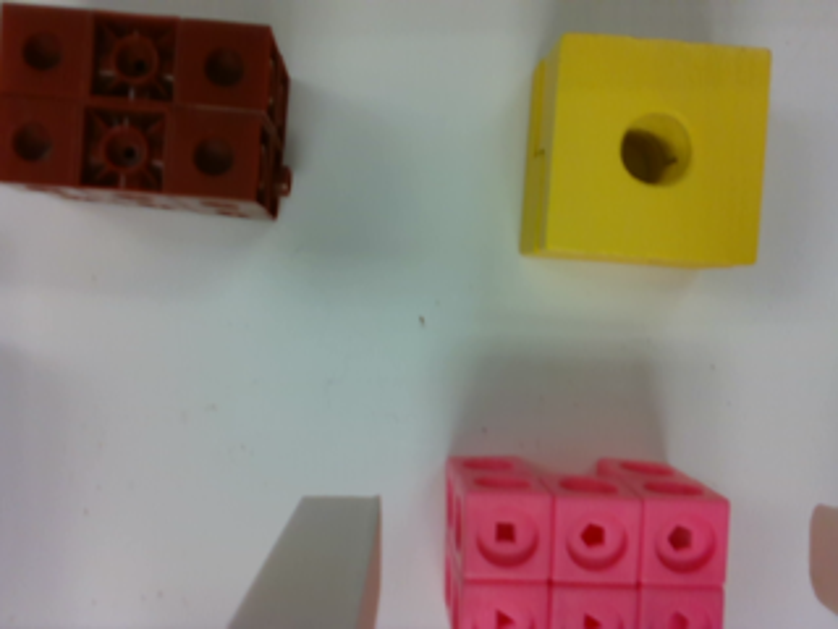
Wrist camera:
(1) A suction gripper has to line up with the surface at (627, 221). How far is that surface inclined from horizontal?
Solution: roughly 1°
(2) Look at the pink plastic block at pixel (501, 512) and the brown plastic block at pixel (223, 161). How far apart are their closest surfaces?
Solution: roughly 2.9 inches
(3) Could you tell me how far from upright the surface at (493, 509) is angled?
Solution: roughly 81°
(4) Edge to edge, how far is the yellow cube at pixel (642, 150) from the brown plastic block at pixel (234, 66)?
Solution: roughly 2.4 inches
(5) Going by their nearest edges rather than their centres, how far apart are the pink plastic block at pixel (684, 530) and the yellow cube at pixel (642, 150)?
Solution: roughly 2.0 inches
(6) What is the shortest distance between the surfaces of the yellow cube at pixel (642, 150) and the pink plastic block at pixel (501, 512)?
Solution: roughly 2.0 inches
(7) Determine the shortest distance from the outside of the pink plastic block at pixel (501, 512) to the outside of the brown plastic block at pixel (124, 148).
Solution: roughly 3.7 inches
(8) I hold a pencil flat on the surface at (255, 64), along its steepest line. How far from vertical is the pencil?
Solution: roughly 81°
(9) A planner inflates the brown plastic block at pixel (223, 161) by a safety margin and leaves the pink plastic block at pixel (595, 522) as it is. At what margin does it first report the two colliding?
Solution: roughly 3.5 inches
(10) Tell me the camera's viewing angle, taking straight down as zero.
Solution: roughly 4°
